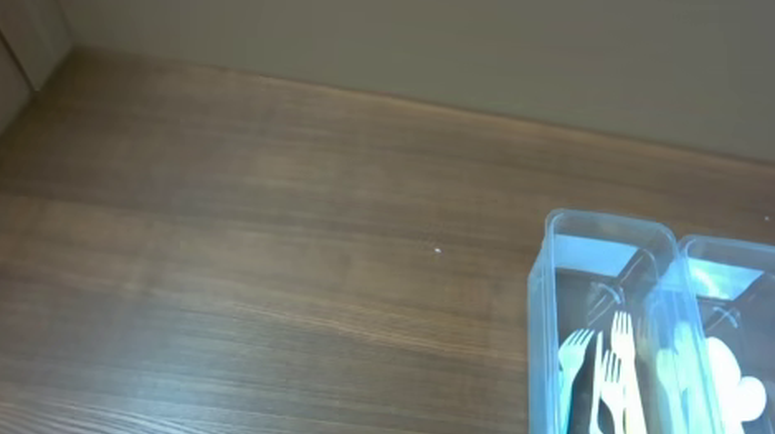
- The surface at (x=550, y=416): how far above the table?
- 1.6 inches.
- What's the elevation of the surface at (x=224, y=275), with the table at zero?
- 0.0 inches.
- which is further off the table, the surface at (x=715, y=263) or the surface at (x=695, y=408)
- The surface at (x=715, y=263).
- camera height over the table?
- 19.9 inches.
